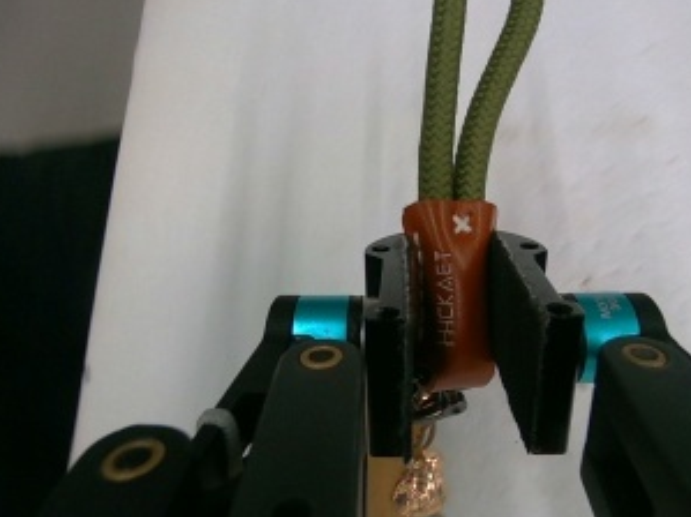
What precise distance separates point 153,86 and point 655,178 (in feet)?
0.695

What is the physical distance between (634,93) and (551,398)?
17.6 centimetres

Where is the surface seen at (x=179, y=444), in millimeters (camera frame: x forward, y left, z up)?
(55, 17, -20)

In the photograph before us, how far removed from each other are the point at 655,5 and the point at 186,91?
0.696 ft

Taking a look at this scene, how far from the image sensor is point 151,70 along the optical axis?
0.233 meters

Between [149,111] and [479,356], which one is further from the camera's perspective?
[149,111]

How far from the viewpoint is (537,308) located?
2.73 inches

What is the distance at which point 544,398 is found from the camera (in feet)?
0.232

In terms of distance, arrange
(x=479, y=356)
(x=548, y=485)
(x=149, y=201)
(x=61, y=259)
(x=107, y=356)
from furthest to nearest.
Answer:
(x=61, y=259), (x=149, y=201), (x=107, y=356), (x=548, y=485), (x=479, y=356)

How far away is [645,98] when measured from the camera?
193 millimetres

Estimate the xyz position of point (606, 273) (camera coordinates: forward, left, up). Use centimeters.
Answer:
(16.8, -9.2, -0.5)

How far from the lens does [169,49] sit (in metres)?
0.237

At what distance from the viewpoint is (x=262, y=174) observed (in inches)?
8.03

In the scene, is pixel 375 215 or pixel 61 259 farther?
pixel 61 259

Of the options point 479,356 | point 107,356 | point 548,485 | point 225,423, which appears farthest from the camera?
point 107,356

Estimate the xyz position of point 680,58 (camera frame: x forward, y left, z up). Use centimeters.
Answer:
(19.8, -14.2, 8.5)

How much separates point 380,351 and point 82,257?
27.3 centimetres

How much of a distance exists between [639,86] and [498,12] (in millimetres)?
71

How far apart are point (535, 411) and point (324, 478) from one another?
41mm

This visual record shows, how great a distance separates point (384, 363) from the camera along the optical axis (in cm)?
7.2

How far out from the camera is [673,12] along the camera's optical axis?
208 millimetres

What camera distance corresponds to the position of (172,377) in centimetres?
17.8

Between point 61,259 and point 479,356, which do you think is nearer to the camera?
point 479,356
